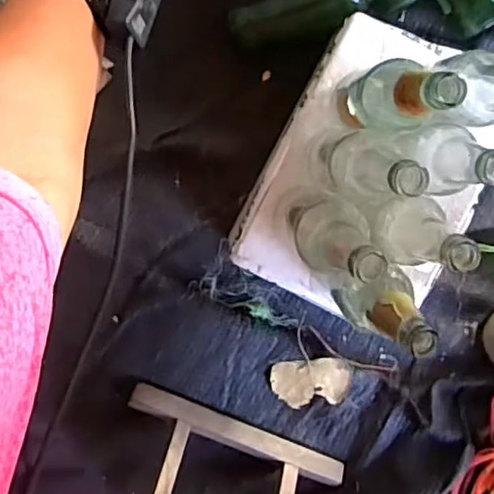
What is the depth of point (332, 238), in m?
0.527
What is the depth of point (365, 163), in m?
0.523
